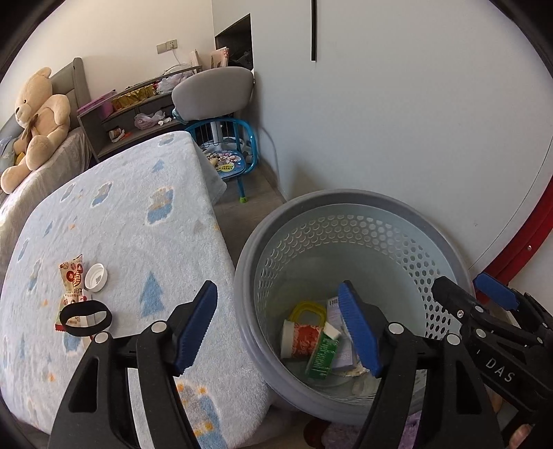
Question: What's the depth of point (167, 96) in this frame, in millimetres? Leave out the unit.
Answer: 1095

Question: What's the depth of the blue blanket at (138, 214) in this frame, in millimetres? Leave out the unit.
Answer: 280

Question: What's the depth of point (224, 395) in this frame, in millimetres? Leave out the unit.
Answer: 134

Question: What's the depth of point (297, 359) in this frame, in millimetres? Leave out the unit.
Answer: 310

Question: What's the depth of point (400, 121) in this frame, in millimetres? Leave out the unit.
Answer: 270

